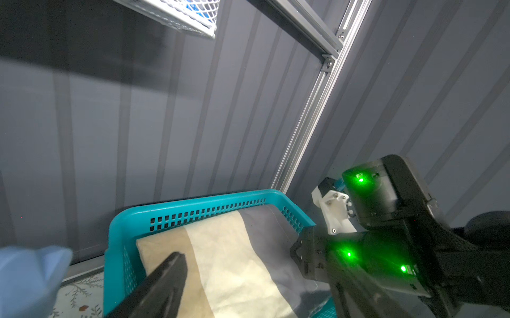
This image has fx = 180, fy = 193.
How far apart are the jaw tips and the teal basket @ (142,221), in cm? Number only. 23.7
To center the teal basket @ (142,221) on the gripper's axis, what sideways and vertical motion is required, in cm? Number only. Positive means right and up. (-16.4, -10.9)
